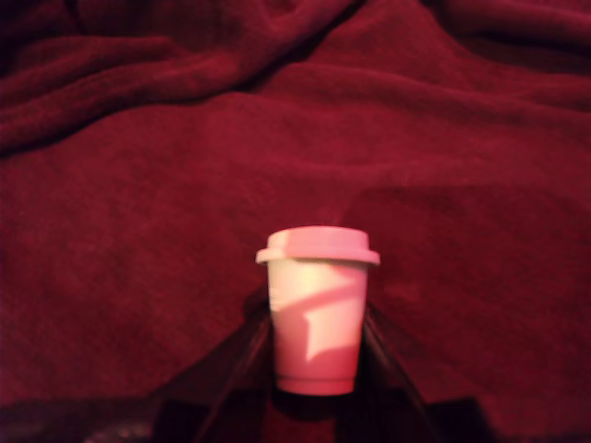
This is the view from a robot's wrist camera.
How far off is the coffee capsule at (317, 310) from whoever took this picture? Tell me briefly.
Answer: Roughly 10.6 cm from the viewpoint.
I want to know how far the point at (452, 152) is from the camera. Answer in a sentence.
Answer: I'd estimate 18.2 cm.
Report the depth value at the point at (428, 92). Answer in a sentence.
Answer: The camera is 19.6 cm from the point at (428, 92).
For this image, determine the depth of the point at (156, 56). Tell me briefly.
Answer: Approximately 20.4 cm.
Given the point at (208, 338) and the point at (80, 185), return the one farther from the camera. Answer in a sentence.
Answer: My answer is the point at (80, 185).
